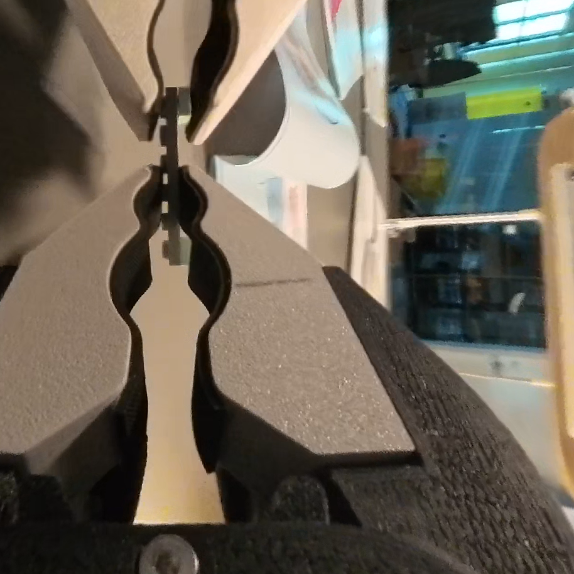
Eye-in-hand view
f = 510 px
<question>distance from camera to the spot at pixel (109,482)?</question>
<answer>The camera is 150 mm from the spot at pixel (109,482).</answer>
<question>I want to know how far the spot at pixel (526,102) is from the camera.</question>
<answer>I'd estimate 5444 mm.</answer>
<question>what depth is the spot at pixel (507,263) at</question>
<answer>Somewhere near 4782 mm.</answer>
